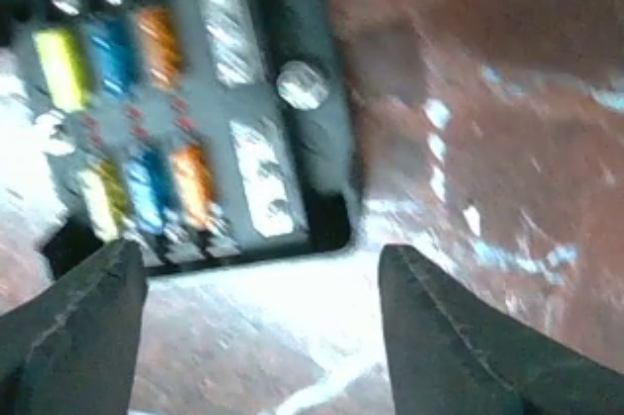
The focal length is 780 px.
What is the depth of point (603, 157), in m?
0.20
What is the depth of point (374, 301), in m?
0.23
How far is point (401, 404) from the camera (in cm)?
12.1
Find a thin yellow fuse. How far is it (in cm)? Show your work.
Position in the image: (60, 58)
Endpoints: (52, 30), (77, 109)
Apparent span = sqrt((77 - 52)**2 + (109 - 30)**2) = 83 px
Physical span ~ 2.0 cm
Depth = focal length * physical span / apparent span = 780 * 2.0 / 83 = 18.8 cm
